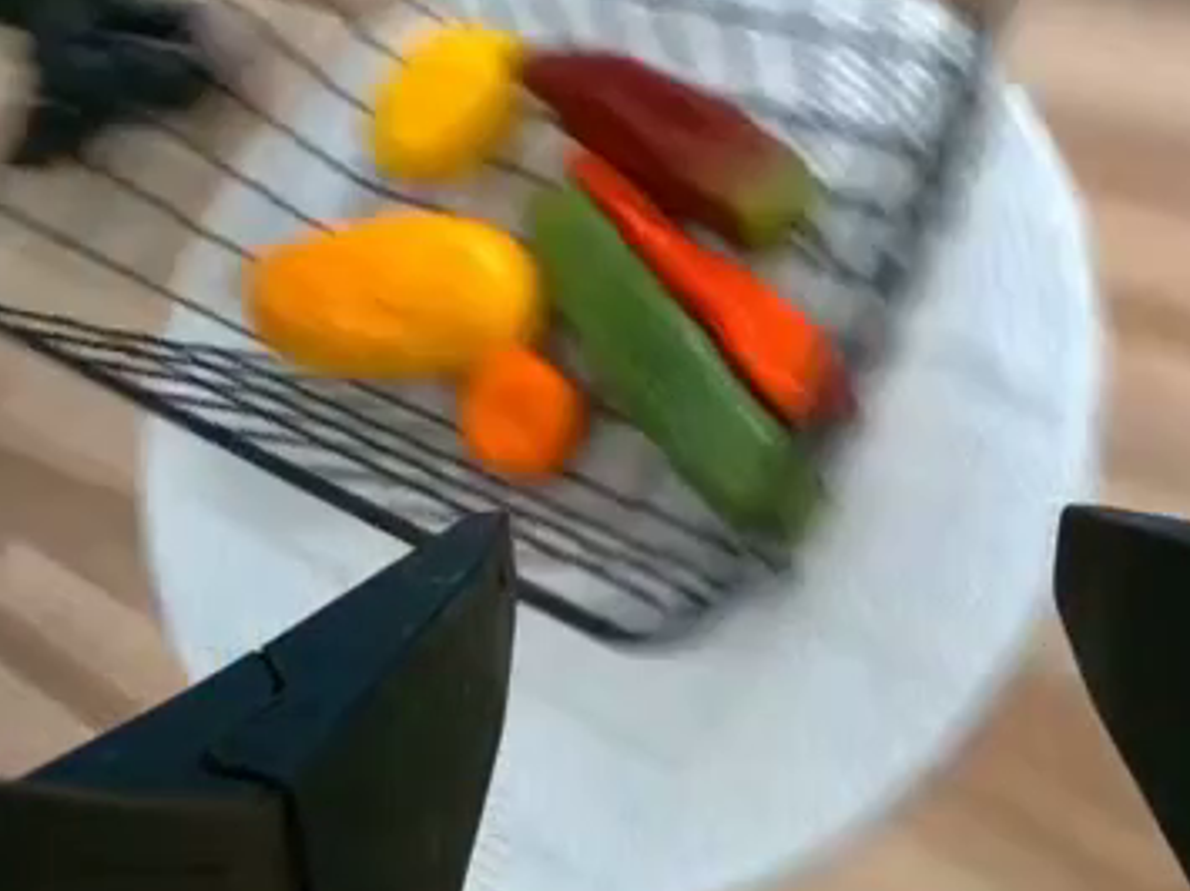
What's the minimum gripper opening that fits around the green pepper @ x=665, y=380?

3.7 cm

Looking at the picture, what's the actual width of the yellow fruit @ x=390, y=299?

5.8 cm

Depth estimate for the green pepper @ x=665, y=380, please.

34.1 cm

How long would a straight line from the yellow fruit @ x=390, y=299 to the green pepper @ x=665, y=380 be?

9.8 cm

